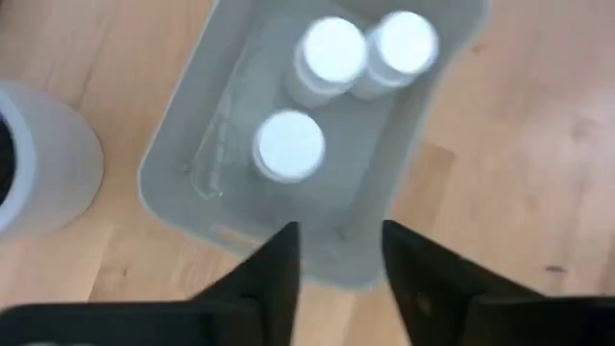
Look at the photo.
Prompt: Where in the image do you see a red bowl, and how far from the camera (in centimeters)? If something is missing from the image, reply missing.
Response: missing

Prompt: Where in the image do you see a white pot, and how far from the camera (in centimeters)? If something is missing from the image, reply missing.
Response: 39,168, 14.4 centimetres

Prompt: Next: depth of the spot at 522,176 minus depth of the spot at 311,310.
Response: 3.8 centimetres.

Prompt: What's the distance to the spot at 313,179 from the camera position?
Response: 24.3 centimetres.

